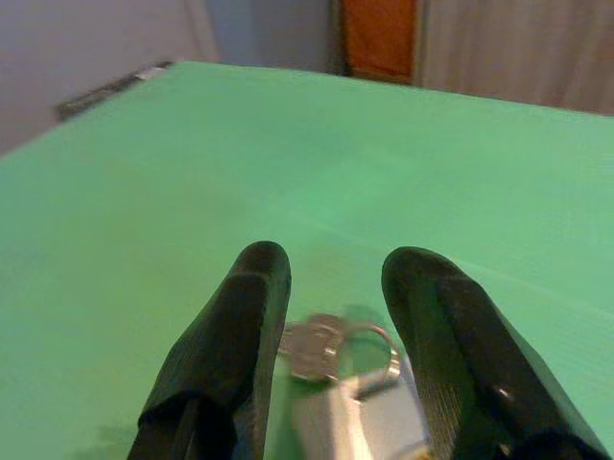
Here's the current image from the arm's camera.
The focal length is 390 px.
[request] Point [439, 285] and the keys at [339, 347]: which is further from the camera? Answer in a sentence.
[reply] From the camera's viewpoint, the farther of point [439, 285] and the keys at [339, 347] is the keys at [339, 347].
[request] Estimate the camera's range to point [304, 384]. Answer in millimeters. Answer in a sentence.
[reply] Seen from the camera, point [304, 384] lies at a depth of 145 mm.
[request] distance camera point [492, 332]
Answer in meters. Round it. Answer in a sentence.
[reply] Point [492, 332] is at a depth of 0.06 m.
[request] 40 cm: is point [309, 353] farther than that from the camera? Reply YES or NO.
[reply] NO
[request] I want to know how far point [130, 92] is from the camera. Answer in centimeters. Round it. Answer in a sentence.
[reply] Measured from the camera, point [130, 92] is 40 cm away.
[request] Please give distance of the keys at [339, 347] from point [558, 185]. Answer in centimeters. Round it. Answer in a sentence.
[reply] The estimated distance from point [558, 185] to the keys at [339, 347] is 15 cm.
